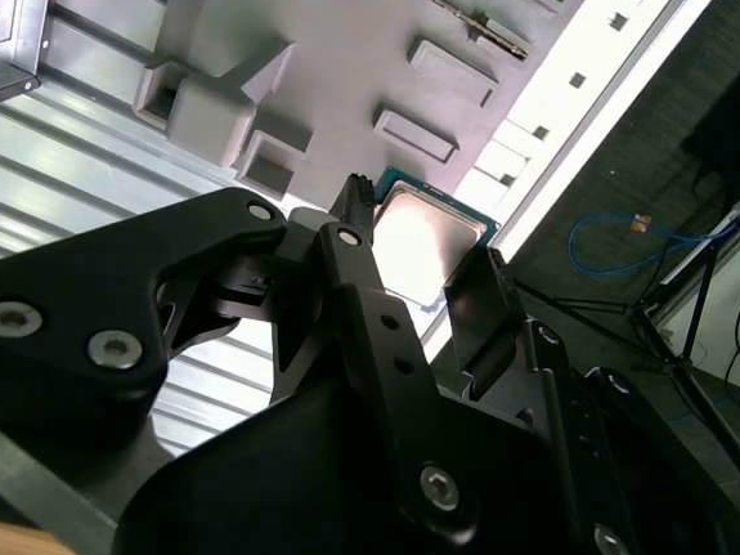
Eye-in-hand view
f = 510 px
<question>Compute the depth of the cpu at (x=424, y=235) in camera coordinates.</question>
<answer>About 5.7 inches.</answer>
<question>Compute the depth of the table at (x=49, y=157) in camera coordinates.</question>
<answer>About 14.4 inches.</answer>
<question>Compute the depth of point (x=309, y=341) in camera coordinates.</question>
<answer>About 3.9 inches.</answer>
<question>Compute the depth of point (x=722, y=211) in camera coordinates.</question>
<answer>About 49.5 inches.</answer>
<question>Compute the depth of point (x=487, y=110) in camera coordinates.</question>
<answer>About 13.1 inches.</answer>
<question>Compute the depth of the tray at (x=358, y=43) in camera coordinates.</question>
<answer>About 12.4 inches.</answer>
